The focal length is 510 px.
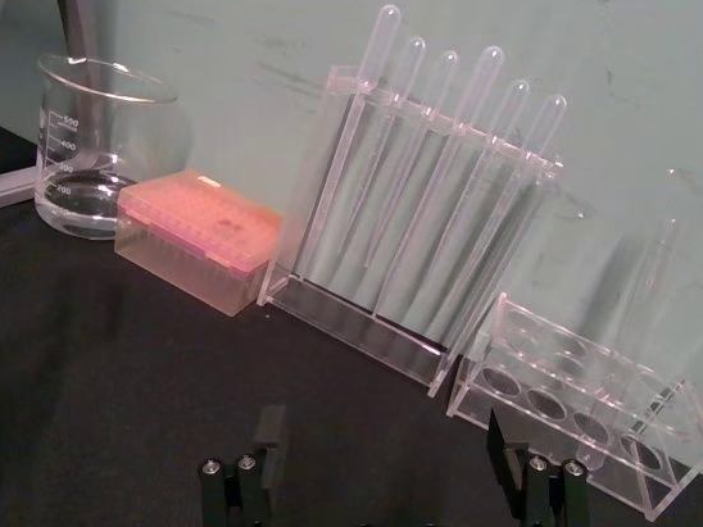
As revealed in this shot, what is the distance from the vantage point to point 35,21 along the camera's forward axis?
44.7 cm

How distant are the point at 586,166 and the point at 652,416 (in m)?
0.20

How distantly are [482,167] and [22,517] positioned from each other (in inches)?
12.84

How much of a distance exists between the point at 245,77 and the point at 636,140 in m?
0.29

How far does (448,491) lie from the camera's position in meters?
0.30

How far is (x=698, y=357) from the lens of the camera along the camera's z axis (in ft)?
1.21

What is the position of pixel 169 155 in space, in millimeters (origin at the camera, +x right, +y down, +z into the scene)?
(-161, -96, 452)

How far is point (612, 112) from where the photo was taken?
330mm

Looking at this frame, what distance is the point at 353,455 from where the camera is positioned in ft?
0.98

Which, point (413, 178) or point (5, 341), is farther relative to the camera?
point (413, 178)

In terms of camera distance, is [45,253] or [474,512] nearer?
[474,512]

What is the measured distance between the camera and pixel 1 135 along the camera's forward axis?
0.49m

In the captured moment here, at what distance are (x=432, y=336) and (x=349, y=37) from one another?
0.25m

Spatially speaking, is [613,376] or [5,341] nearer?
[5,341]

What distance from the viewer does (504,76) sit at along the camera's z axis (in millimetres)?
345

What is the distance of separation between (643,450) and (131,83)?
1.641 feet

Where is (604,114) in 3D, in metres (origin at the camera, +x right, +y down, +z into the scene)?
(0.170, -0.100, 0.332)

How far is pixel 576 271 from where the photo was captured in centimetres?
37.6

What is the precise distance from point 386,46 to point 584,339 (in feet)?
0.88

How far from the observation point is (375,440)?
1.034 ft

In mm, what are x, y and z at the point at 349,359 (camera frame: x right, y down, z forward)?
(-1, 71, 375)
